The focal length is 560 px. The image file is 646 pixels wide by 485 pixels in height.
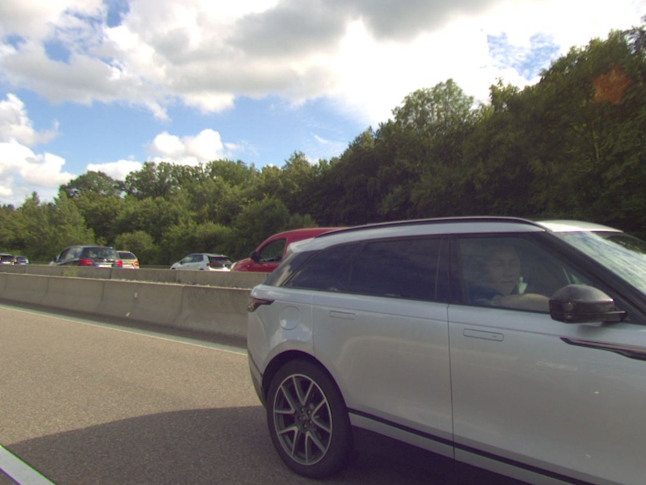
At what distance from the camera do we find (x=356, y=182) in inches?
2266

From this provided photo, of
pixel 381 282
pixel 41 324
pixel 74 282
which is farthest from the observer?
pixel 74 282

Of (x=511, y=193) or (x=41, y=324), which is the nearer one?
(x=41, y=324)

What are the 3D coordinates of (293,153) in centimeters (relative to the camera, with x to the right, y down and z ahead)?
(-357, -1114, 7254)

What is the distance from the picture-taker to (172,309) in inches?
439

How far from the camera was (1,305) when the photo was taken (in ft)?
56.6

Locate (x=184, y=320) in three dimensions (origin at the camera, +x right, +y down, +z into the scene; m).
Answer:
(-2.54, 1.41, 10.63)

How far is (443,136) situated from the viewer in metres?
49.8

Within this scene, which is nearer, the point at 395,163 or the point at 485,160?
the point at 485,160

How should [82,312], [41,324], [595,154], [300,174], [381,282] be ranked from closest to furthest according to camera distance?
[381,282] < [41,324] < [82,312] < [595,154] < [300,174]

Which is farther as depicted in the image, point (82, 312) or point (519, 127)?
point (519, 127)

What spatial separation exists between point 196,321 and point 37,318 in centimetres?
526

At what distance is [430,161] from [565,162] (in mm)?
12878

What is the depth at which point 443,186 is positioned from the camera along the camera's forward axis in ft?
147

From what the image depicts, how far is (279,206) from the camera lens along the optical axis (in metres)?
56.0

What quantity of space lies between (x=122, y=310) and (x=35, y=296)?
5.44 m

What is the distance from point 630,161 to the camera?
117 ft

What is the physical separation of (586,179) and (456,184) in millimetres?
13305

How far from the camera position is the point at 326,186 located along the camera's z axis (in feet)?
211

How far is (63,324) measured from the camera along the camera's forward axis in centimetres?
1216

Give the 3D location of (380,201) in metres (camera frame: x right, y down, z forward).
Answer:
(6.32, -4.30, 59.54)

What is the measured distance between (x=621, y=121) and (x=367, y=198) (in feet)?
86.6

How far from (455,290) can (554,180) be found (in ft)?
130
